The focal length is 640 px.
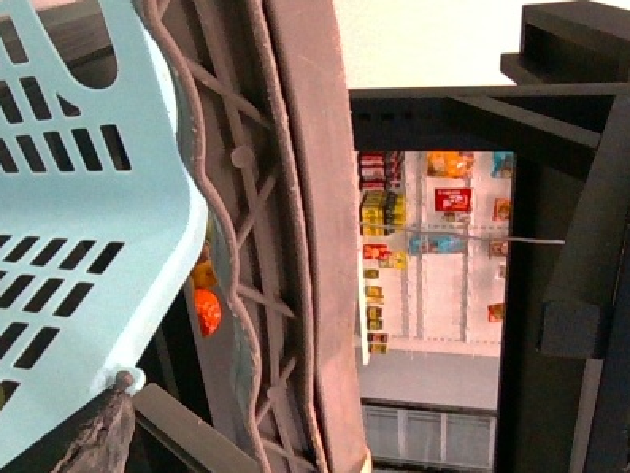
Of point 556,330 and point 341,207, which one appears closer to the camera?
point 341,207

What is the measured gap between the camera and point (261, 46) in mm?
83

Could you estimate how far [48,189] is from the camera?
12.28 inches

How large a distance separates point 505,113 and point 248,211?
0.544 meters

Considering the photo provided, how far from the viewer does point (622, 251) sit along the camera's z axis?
27.4 cm

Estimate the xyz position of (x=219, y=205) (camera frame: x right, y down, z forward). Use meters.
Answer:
(-0.013, -0.004, 0.089)

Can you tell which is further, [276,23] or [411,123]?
[411,123]

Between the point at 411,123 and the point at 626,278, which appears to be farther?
the point at 411,123

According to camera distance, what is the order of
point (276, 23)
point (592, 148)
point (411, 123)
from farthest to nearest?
point (411, 123) → point (592, 148) → point (276, 23)

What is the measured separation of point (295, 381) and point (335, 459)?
0.067ft

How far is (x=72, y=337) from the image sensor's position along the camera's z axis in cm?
25.1

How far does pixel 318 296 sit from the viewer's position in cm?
9.9

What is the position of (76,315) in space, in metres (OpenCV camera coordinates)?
(-0.099, 0.033, 0.261)

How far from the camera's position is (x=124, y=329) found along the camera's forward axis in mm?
252

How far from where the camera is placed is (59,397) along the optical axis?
227 millimetres

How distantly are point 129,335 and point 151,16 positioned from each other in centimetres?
19.4

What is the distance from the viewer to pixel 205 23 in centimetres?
8.1

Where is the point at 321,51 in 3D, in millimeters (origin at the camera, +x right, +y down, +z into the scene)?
(1, -25, 89)

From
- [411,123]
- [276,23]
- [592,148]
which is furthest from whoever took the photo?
[411,123]

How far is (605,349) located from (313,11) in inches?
10.18

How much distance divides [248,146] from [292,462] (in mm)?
59

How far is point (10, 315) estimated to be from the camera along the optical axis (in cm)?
26.9

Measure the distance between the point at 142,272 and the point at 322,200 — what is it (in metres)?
0.201
